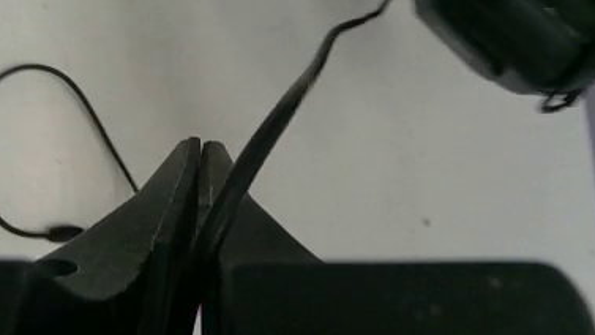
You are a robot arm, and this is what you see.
How far should the end effector advance along its axis to be level with the headphones near column 510, row 5? Round it. Answer: 5 in.
Tell me whether the headphones near column 510, row 5 is left or right of the end effector. Answer: Right.
